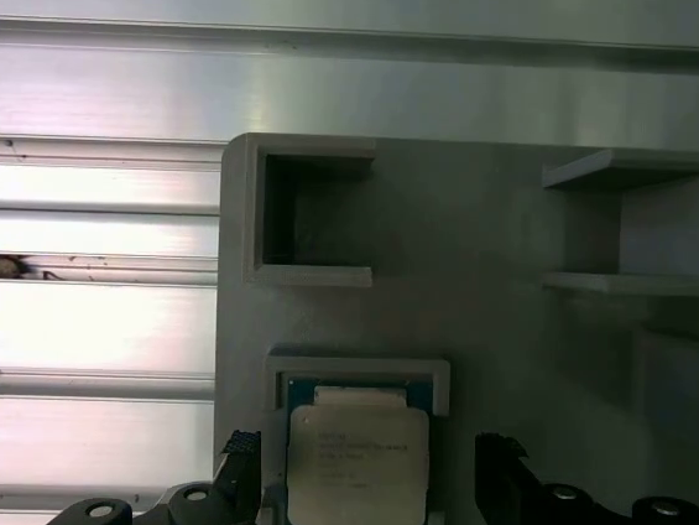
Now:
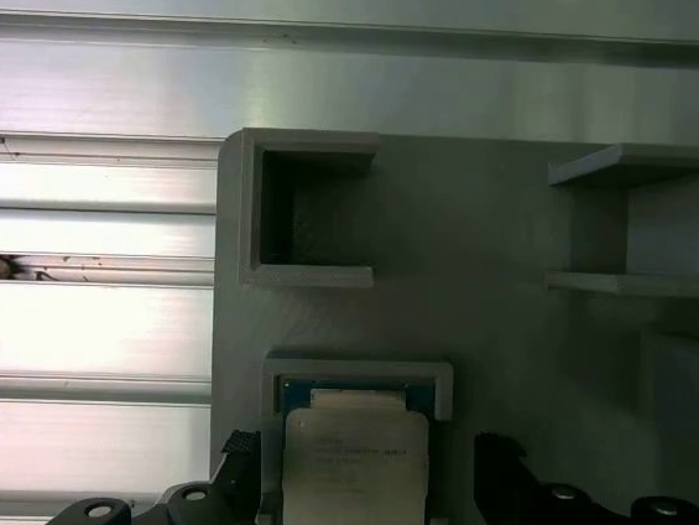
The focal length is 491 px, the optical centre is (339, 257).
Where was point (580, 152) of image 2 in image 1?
[574, 155]
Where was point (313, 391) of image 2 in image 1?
[317, 389]
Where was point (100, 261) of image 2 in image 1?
[106, 261]
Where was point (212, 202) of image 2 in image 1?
[215, 203]
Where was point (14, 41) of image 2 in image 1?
[22, 46]
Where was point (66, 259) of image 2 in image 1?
[72, 259]
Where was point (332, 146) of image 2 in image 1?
[332, 150]
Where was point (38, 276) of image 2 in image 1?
[45, 276]
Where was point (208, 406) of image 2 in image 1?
[211, 403]
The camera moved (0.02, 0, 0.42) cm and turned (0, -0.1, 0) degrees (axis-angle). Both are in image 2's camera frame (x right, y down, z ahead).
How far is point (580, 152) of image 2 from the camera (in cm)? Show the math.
Same point in image 1: (574, 155)
Lens distortion: small
With the camera's turn undone = (574, 155) rotated by (0, 0.1, 0) degrees = (575, 155)
Shift in x = 575 − 580 = -5 px, too small to triangulate
Depth by eye ≈ 16.2 cm
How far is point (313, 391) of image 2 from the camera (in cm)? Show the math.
Same point in image 1: (317, 389)
Lens distortion: small
With the camera's turn undone = (317, 389) rotated by (0, 0.1, 0) degrees = (318, 389)
Shift in x = 318 − 313 = 5 px, too small to triangulate
Depth by eye ≈ 14.5 cm
